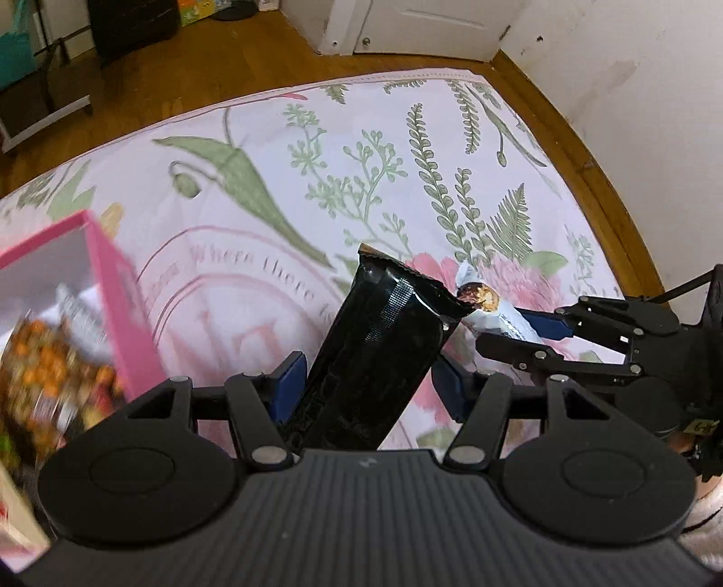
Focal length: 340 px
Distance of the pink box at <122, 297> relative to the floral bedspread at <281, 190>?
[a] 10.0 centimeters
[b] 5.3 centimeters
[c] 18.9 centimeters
c
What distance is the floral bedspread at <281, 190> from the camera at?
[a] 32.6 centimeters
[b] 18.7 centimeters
a
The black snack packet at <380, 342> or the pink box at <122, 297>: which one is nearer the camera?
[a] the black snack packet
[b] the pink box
a
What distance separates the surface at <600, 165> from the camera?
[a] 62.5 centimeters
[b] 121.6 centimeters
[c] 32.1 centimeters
b
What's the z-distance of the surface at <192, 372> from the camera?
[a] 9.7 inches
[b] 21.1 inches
a
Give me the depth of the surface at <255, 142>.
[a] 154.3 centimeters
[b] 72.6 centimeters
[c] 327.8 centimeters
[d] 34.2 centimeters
d
